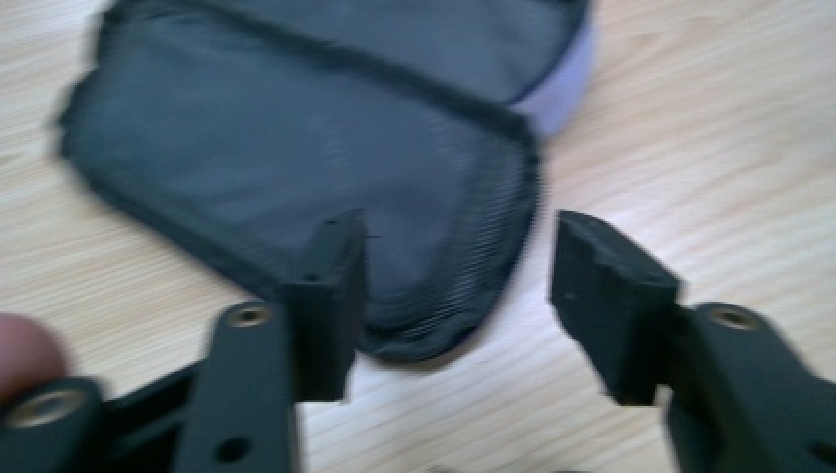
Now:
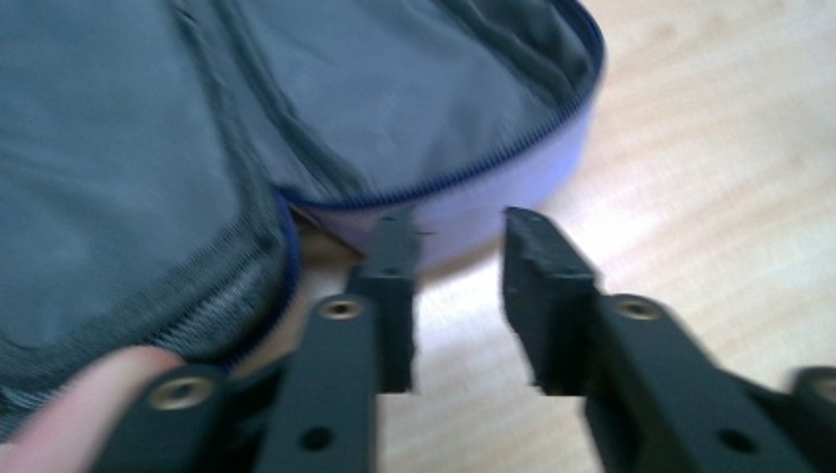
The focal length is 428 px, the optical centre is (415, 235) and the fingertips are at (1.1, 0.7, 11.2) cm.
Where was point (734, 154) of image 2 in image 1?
[721, 151]
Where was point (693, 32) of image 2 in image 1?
[675, 38]
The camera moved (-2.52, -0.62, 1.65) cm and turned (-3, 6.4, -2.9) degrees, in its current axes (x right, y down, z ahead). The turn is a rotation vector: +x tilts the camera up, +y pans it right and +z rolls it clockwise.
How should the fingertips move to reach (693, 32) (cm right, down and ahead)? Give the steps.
In image 1: (675, 38)
Lens distortion: small
Corrected for the turn = (675, 38) rotated by (3, -6.4, 2.9) degrees = (628, 35)
Disparity in x = 628 - 693 = -65 px
Pixels from centre = 628 - 415 = 213 px
Depth = (focal length * move right - pixels from centre * move ahead) / disparity = (428 * (-2.52) - 213 * 1.65) / (-65) = (-1078.56 - 351.45) / (-65) = -1430.01 / (-65) = 22.0 cm
Right of the camera: about 14.4 cm
Down from the camera: about -10.6 cm
From the fingertips = (right, down, depth) - fingertips = (14.4, -10.6, 22.0) - (1.1, 0.7, 11.2) = (13.3, -11.3, 10.8) cm
Would the fingertips close on that exact spot? no
